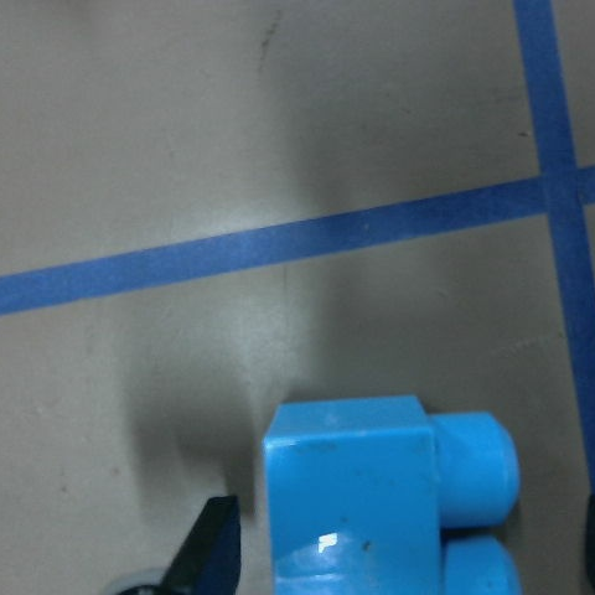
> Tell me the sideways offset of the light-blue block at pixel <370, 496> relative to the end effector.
left by 1.3 centimeters
